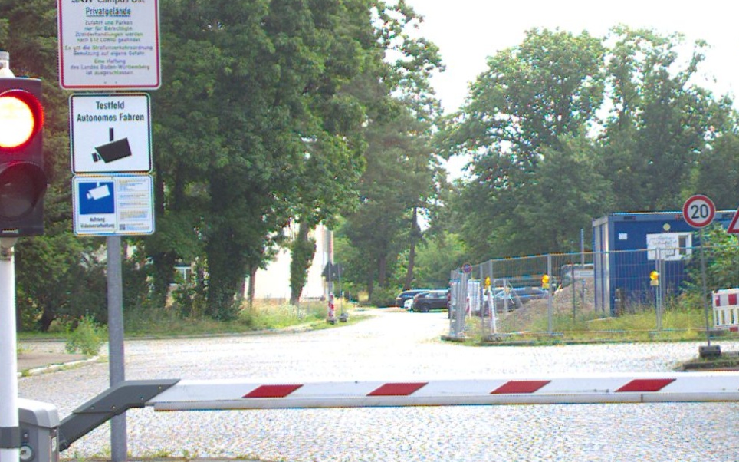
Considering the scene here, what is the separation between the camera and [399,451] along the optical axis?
23.3 metres

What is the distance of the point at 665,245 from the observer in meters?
65.1

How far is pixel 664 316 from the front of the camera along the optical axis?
61117mm

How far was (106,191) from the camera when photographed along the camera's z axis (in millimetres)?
19563

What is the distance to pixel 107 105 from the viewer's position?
1928 centimetres

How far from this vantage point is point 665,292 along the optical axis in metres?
65.0
